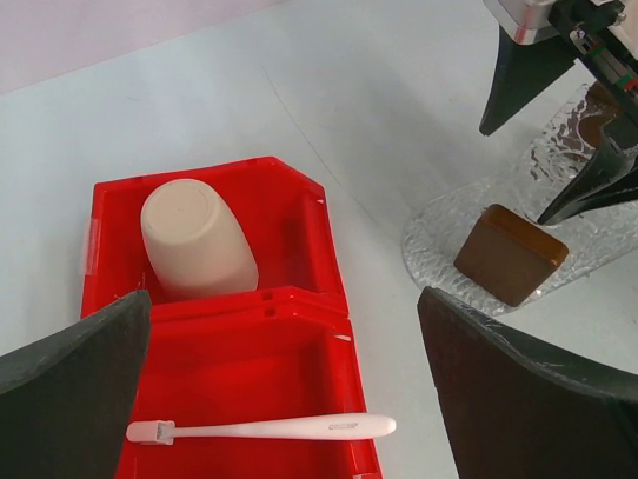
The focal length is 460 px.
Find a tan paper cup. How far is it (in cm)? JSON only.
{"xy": [194, 240], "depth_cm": 31.8}
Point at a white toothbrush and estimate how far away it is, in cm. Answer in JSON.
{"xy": [266, 428], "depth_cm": 28.8}
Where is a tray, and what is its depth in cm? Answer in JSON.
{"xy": [442, 231], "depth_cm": 40.2}
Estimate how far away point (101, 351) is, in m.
0.110
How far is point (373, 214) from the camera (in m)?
0.413
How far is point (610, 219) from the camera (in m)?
0.400
